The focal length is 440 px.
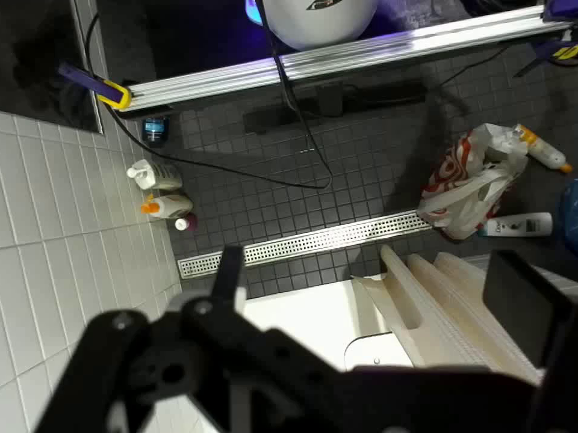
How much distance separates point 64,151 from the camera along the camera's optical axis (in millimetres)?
1052

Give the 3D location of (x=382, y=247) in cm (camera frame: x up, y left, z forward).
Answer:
(-9.9, -29.8, 140.9)

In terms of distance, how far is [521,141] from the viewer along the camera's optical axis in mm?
1051

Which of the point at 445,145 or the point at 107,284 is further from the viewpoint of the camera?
the point at 445,145

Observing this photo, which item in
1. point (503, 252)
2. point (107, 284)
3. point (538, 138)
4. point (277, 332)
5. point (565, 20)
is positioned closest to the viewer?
point (277, 332)

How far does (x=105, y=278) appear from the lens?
1.104 metres

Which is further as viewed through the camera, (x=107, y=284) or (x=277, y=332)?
(x=107, y=284)

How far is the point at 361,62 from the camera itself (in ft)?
1.749

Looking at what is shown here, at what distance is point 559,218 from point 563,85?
16.38 inches

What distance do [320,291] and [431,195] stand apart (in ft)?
1.567

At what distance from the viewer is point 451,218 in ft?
4.294

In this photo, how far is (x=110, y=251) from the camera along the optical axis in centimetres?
115.5

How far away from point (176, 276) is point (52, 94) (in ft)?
2.367

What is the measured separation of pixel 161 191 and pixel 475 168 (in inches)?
37.66

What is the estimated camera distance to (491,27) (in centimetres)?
50.3

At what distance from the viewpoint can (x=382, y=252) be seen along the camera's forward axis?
140.0cm

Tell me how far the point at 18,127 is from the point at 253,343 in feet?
3.318

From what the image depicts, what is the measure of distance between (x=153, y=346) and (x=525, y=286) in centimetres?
11.0

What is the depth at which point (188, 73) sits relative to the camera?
57.4 centimetres

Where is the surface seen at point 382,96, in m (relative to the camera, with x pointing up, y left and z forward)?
(0.391, -0.302, 1.439)

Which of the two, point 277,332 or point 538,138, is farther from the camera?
point 538,138

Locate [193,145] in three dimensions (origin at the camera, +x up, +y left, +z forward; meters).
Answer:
(0.242, 0.327, 1.510)

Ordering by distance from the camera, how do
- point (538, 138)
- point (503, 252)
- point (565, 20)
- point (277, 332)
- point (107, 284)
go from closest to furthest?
point (277, 332)
point (503, 252)
point (565, 20)
point (107, 284)
point (538, 138)
